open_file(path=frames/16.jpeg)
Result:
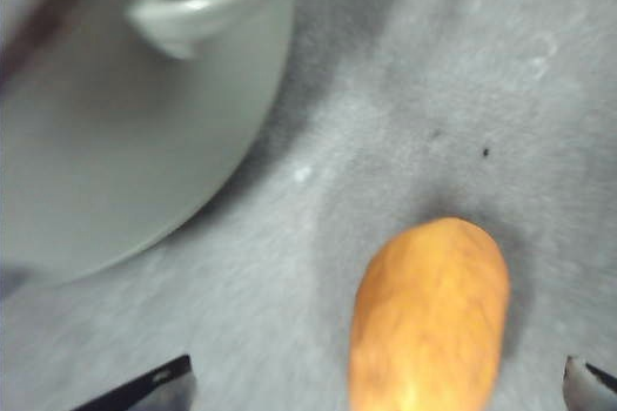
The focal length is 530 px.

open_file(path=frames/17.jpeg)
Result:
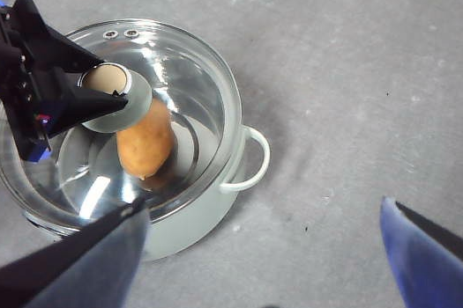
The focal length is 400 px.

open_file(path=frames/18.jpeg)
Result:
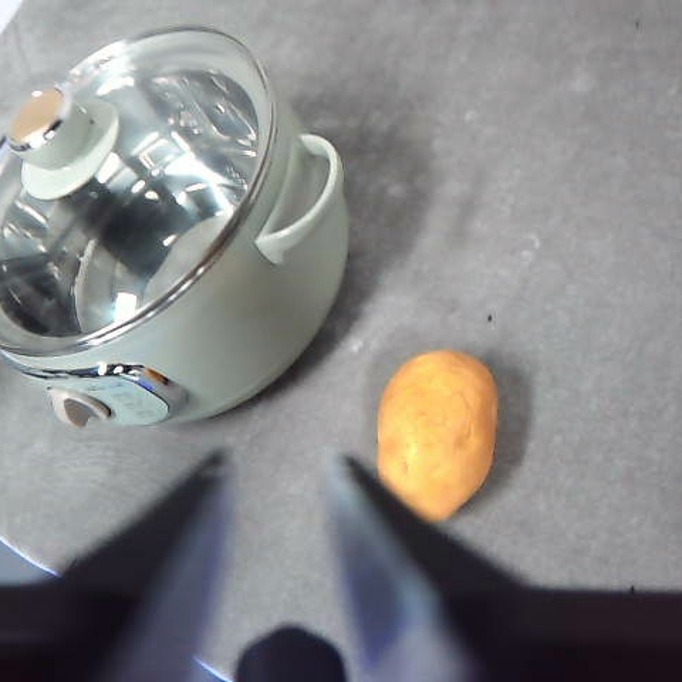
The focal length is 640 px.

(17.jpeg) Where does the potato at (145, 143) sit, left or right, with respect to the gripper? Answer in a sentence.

The potato at (145, 143) lies to the gripper's left.

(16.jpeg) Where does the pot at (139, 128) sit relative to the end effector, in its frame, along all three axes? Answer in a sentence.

My fingers reach the pot at (139, 128) once I move 7.4 cm left, 5.3 cm up and 5.2 cm forward.

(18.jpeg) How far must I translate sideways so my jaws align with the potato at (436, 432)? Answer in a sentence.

Measured sideways from the fingers, the position of the potato at (436, 432) is 7.8 cm right.

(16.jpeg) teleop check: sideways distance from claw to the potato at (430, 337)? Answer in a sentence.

The lateral offset of the potato at (430, 337) from the gripper fingertips is 1.7 cm right.

